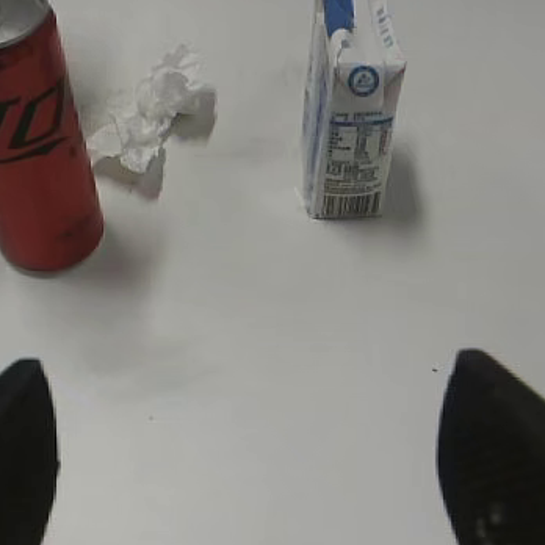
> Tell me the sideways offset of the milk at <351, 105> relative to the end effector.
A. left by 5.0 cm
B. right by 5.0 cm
B. right by 5.0 cm
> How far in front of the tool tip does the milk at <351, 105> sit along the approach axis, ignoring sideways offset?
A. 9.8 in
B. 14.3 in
A. 9.8 in
